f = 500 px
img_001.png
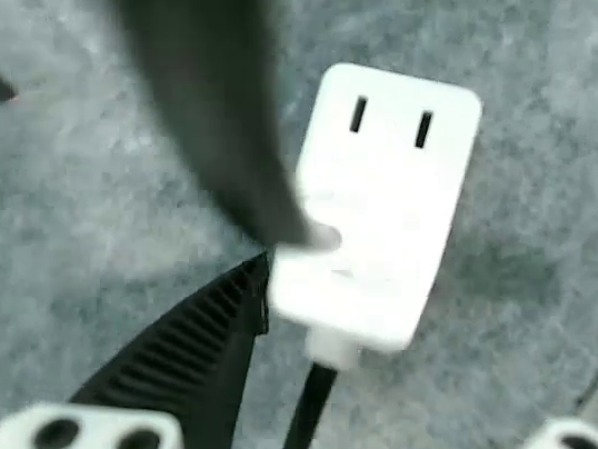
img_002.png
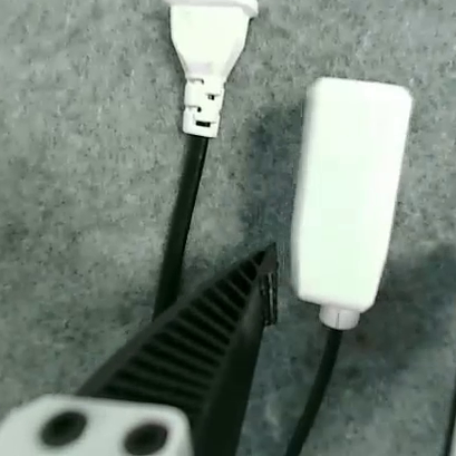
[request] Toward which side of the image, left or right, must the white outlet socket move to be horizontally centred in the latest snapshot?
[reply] left
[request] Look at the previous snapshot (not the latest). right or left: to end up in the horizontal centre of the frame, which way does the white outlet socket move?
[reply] left
